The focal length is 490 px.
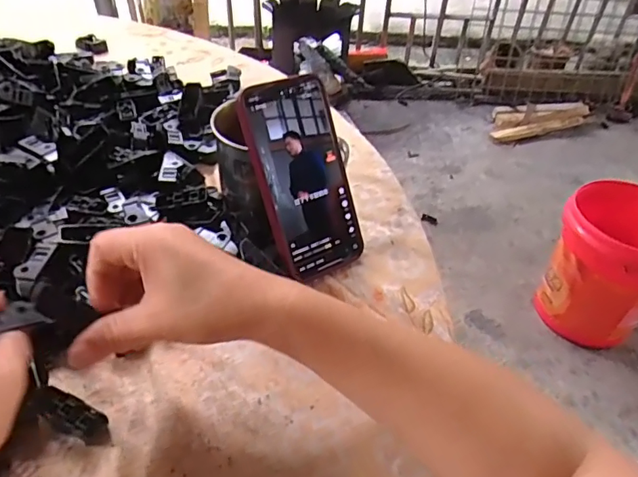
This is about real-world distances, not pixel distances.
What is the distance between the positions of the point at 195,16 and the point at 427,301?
1.684 meters

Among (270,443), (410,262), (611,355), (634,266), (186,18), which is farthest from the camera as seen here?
(186,18)

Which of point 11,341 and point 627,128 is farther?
point 627,128

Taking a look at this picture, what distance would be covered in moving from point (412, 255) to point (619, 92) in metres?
1.299

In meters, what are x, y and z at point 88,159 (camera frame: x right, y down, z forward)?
(-0.215, -0.074, 0.458)

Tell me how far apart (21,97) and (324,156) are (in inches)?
12.52

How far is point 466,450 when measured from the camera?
272mm

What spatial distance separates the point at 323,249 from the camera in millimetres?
411

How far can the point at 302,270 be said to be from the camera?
404 millimetres

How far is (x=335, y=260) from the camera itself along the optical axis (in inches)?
16.46

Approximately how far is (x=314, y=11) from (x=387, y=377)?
64.78 inches

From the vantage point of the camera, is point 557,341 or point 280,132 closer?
point 280,132

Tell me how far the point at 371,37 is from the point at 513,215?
99.9 cm

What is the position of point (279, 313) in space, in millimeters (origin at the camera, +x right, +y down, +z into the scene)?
(-22, 41, 268)

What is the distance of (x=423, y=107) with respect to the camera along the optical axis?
176.2cm

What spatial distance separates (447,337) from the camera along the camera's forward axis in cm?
38.2

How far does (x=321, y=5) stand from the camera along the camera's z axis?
1658mm

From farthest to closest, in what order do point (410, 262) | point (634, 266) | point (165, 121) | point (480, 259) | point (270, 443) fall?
point (480, 259), point (634, 266), point (165, 121), point (410, 262), point (270, 443)

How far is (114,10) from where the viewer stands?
1.738 m

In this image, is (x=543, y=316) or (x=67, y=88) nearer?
(x=67, y=88)

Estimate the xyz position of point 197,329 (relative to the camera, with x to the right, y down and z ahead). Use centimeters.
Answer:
(-6.4, 4.8, 26.0)

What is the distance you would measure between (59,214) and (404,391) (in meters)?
0.325

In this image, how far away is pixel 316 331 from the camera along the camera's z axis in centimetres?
27.3
